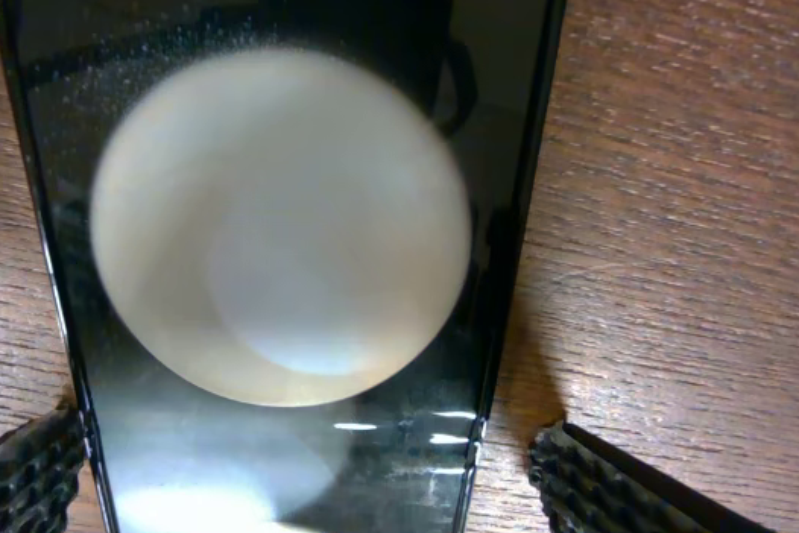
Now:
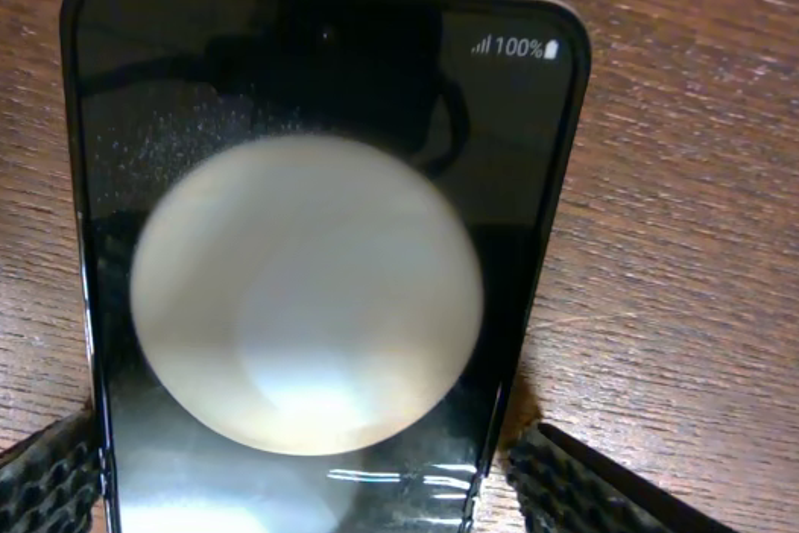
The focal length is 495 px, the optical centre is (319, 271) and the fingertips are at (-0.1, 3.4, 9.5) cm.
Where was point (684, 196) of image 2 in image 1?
[736, 129]
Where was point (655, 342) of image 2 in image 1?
[694, 290]
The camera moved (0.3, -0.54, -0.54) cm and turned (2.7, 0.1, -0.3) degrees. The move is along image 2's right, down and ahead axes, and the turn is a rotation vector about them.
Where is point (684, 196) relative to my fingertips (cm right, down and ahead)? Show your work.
In image 1: (736, 129)
Lens distortion: small
With the camera's turn undone = (736, 129) rotated by (-2.7, -0.1, 0.3) degrees = (730, 156)
Shift in x = 730 - 684 = 46 px
Pixels from centre = 730 - 319 = 411 px
Depth = (focal length * move right - pixels from centre * move ahead) / shift = (495 * 0.3 - 411 * (-0.54)) / 46 = (148.5 - (-221.94)) / 46 = 370.44 / 46 = 8.1 cm
Right of the camera = (x - centre x) * depth / focal length = (684 - 319) * 8.1 / 495 = 6.0 cm
Down from the camera = (y - centre y) * depth / focal length = (196 - 271) * 8.1 / 495 = -1.2 cm
From the fingertips = (right, down, depth) - fingertips = (6.0, -1.2, 8.1) - (-0.1, 3.4, 9.5) = (6.1, -4.6, -1.4) cm
Between the fingers? no
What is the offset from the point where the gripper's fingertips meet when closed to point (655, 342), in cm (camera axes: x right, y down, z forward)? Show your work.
In image 1: (694, 290)
Lens distortion: small
With the camera's turn undone = (694, 290) rotated by (-2.7, -0.1, 0.3) degrees = (694, 315)
Shift in x = 694 - 655 = 39 px
Pixels from centre = 694 - 319 = 375 px
Depth = (focal length * move right - pixels from centre * move ahead) / shift = (495 * 0.3 - 375 * (-0.54)) / 39 = (148.5 - (-202.5)) / 39 = 351 / 39 = 9.0 cm
Right of the camera = (x - centre x) * depth / focal length = (655 - 319) * 9.0 / 495 = 6.1 cm
Down from the camera = (y - centre y) * depth / focal length = (342 - 271) * 9.0 / 495 = 1.3 cm
From the fingertips = (right, down, depth) - fingertips = (6.1, 1.3, 9.0) - (-0.1, 3.4, 9.5) = (6.2, -2.1, -0.5) cm
Between the fingers? no
